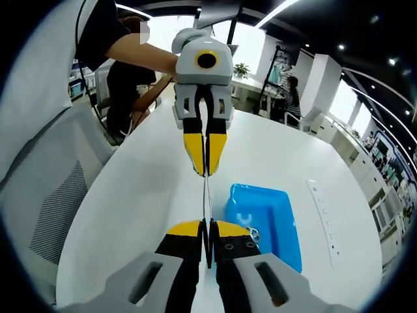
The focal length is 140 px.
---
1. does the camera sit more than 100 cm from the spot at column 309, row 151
no
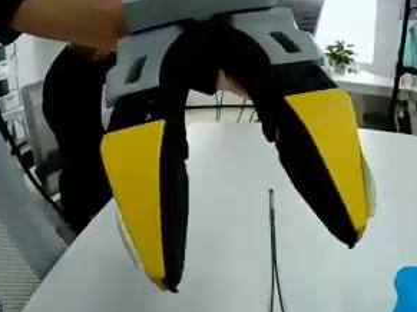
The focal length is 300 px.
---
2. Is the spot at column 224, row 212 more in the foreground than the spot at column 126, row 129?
no
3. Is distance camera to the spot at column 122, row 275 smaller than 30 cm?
yes
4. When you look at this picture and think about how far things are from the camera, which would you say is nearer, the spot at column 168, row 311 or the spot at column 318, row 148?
spot at column 318, row 148
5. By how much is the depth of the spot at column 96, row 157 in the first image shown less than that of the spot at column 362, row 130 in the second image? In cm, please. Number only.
36.0
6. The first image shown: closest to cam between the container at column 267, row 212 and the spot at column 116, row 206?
spot at column 116, row 206
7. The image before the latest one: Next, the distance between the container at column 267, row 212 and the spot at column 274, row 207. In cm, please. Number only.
1.9
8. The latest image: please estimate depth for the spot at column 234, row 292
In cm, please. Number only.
20.8
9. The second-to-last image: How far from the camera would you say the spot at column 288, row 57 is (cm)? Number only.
115.4
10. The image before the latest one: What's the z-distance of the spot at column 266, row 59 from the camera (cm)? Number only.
307.4
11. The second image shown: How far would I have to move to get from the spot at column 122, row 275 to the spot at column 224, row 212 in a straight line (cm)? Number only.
13.1
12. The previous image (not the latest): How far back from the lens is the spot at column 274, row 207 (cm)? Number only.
25.6
